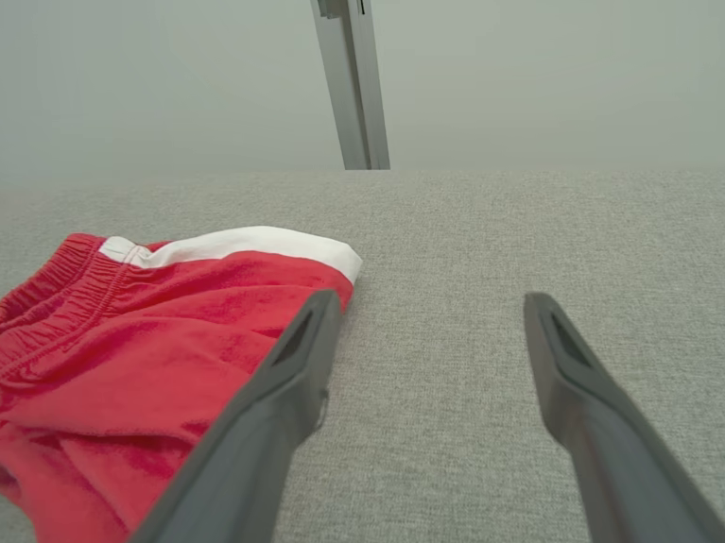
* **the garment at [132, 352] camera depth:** 0.210 m
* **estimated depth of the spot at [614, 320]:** 0.230 m
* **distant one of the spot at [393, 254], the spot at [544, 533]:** The spot at [393, 254]
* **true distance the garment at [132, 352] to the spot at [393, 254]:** 0.158 m
